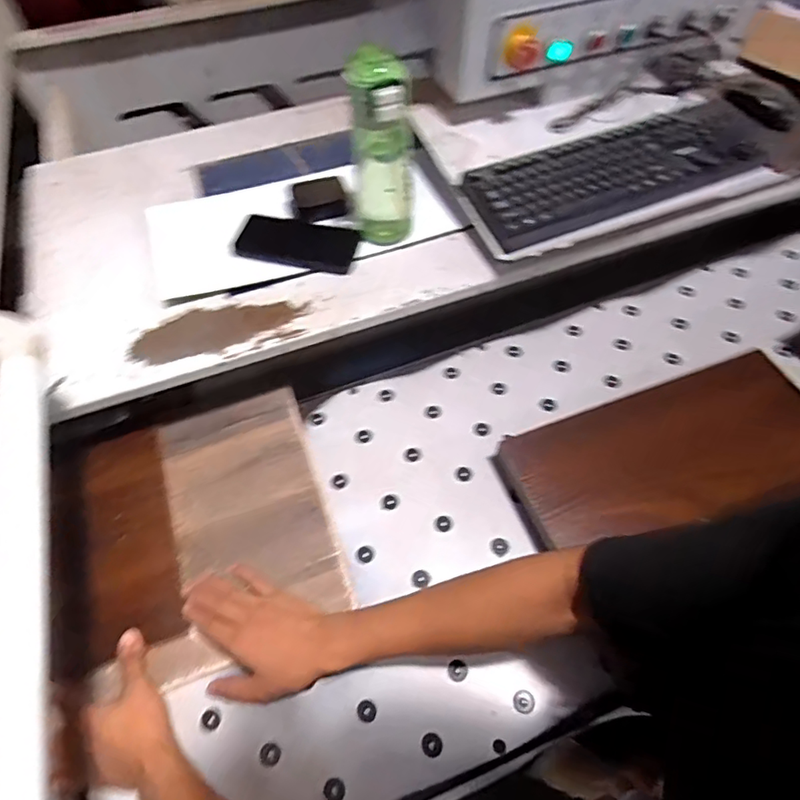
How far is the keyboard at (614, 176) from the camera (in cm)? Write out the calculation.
Edges: (480, 217), (755, 126)
Real size across the line of sight ≈ 39.9 cm
Apparent size = √((755 - 480)² + (217 - 126)²) = 290 px
Focal length ≈ 530 px
Distance = focal length × real size / apparent size = 530 × 39.9 / 290 = 72.9 cm
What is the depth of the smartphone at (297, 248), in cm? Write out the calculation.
Edges: (238, 233), (355, 254)
Real size across the line of sight ≈ 16.4 cm
Apparent size = √((355 - 238)² + (254 - 233)²) = 119 px
Distance = focal length × real size / apparent size = 530 × 16.4 / 119 = 73.0 cm
